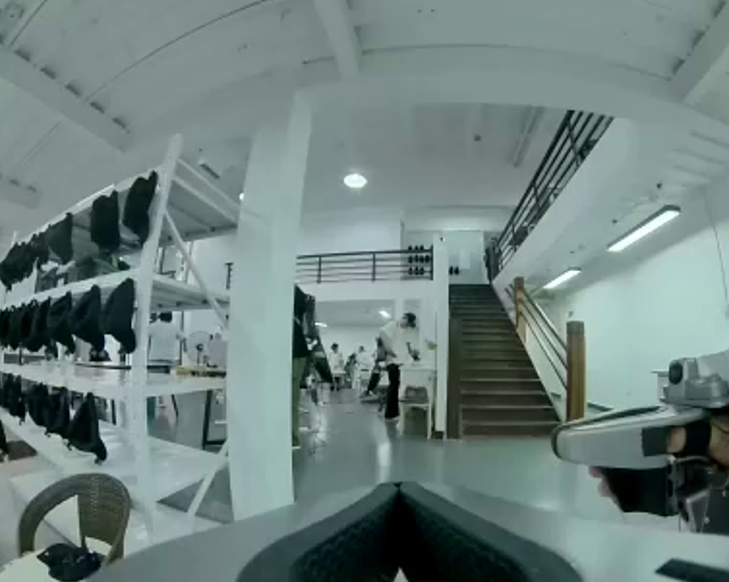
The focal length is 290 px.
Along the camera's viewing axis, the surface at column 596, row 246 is 3.56 m out.
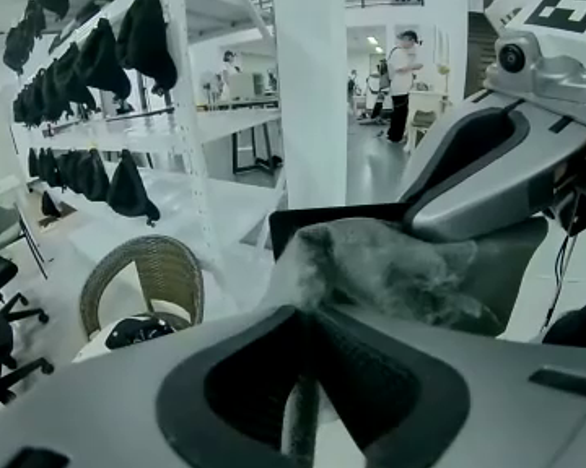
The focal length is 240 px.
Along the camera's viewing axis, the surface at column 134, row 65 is 0.41 m out.
